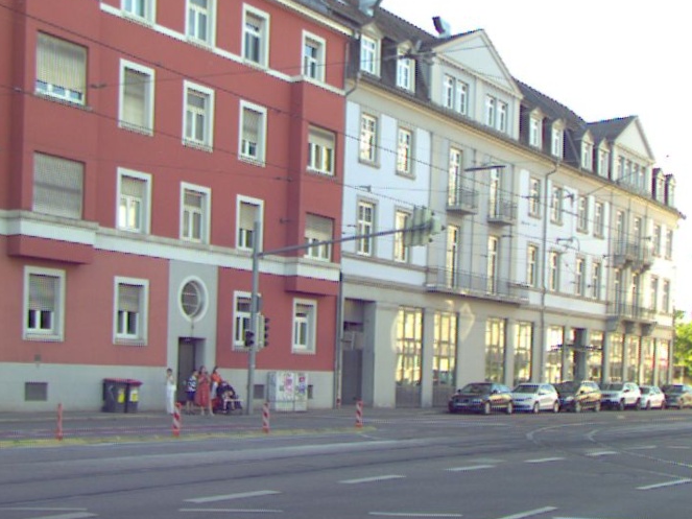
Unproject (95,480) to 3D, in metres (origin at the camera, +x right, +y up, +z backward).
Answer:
(-3.03, -2.56, -12.04)

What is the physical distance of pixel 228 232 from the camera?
124 feet

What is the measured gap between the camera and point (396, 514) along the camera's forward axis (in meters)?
10.2

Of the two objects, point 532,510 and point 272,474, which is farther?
point 272,474

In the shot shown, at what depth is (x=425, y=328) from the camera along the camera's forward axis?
49739 mm

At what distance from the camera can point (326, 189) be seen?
42.0 metres

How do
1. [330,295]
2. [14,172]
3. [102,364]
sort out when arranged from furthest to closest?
1. [330,295]
2. [102,364]
3. [14,172]

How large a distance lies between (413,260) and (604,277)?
24.7 m

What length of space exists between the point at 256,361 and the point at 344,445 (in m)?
20.4

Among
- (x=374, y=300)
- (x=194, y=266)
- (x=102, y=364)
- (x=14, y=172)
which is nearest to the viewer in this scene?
(x=14, y=172)

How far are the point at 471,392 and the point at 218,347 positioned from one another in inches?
542

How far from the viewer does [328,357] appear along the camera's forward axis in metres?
42.8

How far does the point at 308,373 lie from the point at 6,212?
16049 mm

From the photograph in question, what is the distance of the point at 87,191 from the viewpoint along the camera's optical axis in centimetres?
3126

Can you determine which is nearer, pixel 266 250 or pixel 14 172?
pixel 14 172

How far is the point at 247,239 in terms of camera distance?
3906 centimetres

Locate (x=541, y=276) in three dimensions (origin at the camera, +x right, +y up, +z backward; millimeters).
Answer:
(11124, -1048, -61167)

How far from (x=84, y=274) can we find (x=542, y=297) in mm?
35194

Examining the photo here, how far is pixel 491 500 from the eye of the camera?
1135cm

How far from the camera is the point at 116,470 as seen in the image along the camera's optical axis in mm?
13005

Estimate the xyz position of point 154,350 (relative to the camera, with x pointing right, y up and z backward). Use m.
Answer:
(-6.49, -2.93, -34.27)

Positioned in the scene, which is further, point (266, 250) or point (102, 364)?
point (266, 250)

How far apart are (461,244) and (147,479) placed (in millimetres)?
41699
